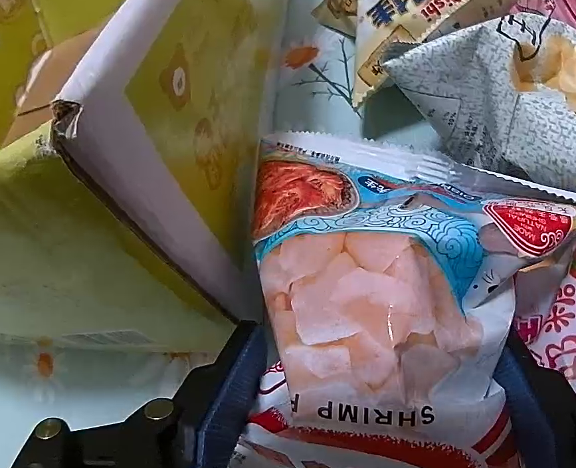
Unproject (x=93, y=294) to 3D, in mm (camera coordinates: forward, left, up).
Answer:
(106, 56, -17)

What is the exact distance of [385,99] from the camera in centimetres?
19.5

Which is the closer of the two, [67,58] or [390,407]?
[390,407]

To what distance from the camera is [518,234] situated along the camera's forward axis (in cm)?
8.0

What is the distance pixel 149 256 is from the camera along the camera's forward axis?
0.09m

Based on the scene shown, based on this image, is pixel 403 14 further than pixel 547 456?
Yes

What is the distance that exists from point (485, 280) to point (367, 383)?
0.04 meters

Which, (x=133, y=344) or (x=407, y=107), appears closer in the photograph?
(x=133, y=344)

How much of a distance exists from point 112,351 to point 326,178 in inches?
5.07

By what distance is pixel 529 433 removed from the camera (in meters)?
0.07

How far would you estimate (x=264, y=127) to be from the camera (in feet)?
0.55

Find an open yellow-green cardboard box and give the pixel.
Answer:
[15, 137]

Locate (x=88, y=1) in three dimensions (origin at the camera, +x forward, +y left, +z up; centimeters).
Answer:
(29.4, 19.3, 20.0)

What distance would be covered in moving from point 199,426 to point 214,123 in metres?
0.08

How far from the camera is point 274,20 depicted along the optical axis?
0.635 ft

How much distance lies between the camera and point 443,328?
0.08m

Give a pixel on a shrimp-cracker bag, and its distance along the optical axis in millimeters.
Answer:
(374, 296), 77 millimeters

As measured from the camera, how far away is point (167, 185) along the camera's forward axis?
8.8 centimetres
